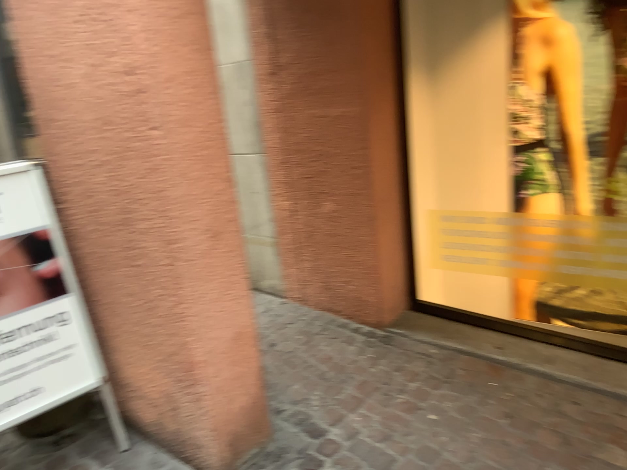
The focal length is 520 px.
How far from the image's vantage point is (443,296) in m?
3.52

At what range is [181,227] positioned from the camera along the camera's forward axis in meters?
1.67

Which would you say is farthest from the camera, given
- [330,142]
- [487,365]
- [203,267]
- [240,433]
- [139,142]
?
[330,142]

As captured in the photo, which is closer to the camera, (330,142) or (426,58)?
(330,142)

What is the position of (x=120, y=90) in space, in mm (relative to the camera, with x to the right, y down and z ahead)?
(-542, -417, 1496)

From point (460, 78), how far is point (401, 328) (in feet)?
5.02

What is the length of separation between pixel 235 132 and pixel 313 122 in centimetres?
59

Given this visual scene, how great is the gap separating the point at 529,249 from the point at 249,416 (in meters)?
1.46

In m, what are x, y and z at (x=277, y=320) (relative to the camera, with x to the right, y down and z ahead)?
(-0.17, 0.48, 2.89)

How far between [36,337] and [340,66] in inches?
68.4

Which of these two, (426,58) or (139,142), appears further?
(426,58)

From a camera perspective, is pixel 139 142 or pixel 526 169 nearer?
pixel 139 142

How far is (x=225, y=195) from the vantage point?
9.68 ft

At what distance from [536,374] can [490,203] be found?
126 cm

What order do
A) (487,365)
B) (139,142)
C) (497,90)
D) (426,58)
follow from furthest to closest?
(426,58) → (497,90) → (487,365) → (139,142)

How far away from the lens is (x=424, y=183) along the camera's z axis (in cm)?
342

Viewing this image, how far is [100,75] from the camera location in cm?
152

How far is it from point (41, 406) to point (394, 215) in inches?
85.6

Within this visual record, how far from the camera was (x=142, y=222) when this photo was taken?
1633 mm

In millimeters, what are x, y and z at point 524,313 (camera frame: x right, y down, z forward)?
(1289, 466, 3096)

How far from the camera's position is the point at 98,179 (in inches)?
66.0

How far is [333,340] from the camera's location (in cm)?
268

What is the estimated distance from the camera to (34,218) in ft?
6.34
